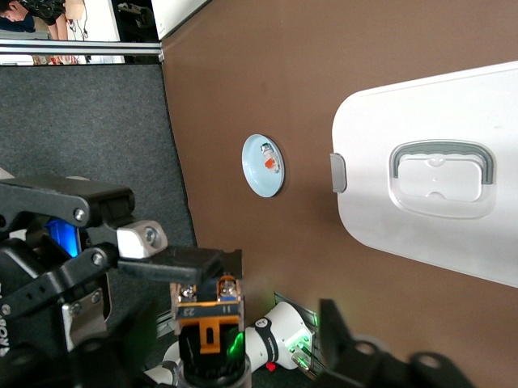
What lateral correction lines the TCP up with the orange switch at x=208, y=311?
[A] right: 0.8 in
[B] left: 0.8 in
B
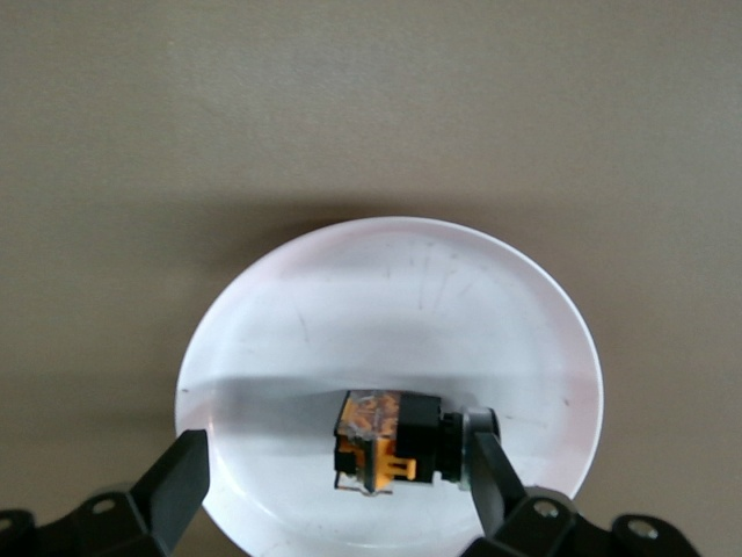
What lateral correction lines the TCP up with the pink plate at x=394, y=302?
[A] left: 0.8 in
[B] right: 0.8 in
B
